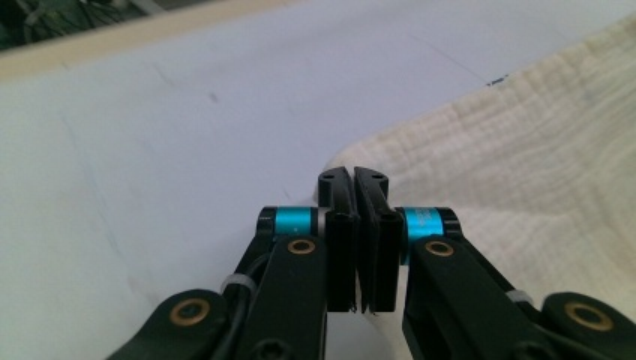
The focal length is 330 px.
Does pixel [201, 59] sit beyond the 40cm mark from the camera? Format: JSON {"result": false}
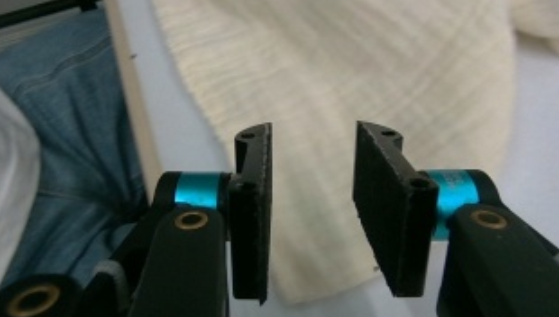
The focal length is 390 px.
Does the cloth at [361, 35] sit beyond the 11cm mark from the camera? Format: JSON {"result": true}
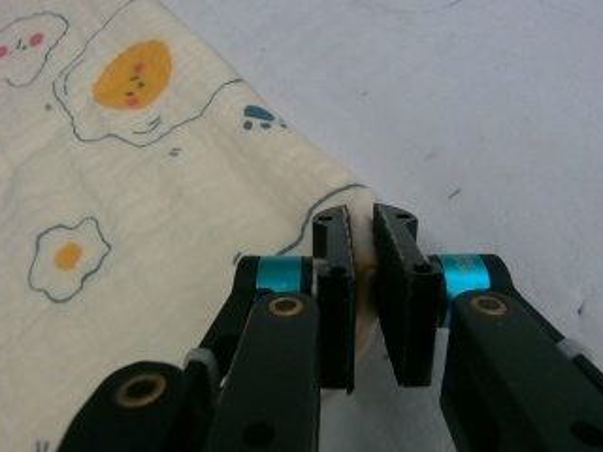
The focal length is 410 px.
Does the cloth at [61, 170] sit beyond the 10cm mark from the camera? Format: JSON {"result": true}
